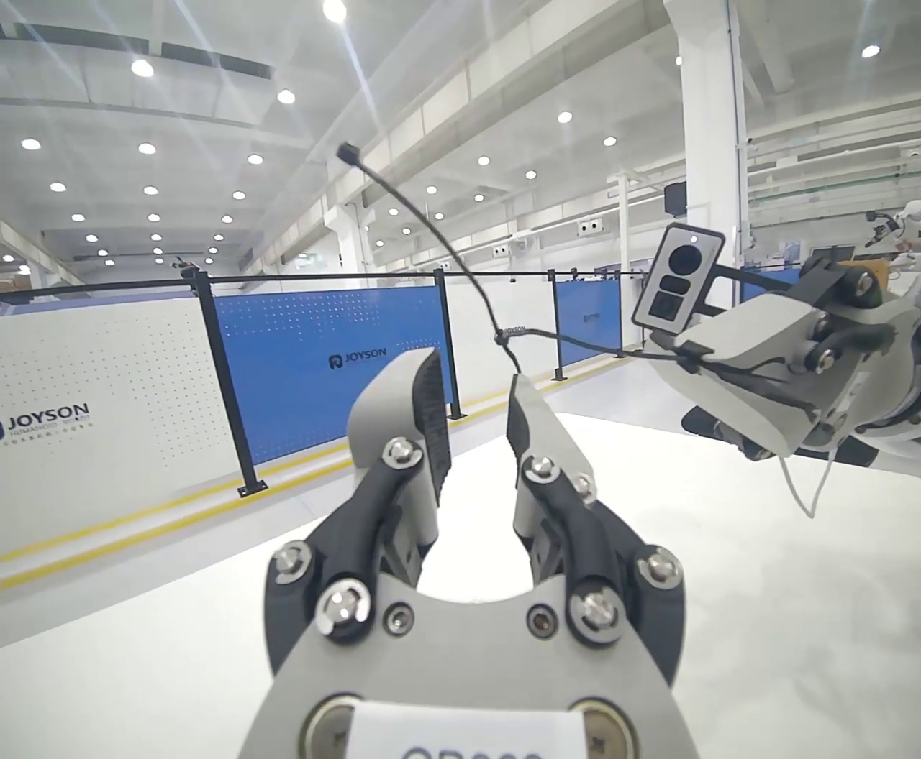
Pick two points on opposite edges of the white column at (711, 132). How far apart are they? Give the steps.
Actual span: about 64.3 cm
Endpoints: (685, 135), (745, 129)
Span in pixels = sqrt((745 - 685)^2 + (135 - 129)^2) = 60 px
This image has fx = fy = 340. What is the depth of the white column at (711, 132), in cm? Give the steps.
Depth = focal length * actual span / span in pixels = 340 * 64.3 / 60 = 364.4 cm
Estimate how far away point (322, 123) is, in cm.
430.8
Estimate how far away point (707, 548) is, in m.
0.335
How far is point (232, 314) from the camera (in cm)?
180.5
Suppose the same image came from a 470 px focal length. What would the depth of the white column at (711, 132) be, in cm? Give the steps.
Depth = focal length * actual span / span in pixels = 470 * 64.3 / 60 = 503.7 cm
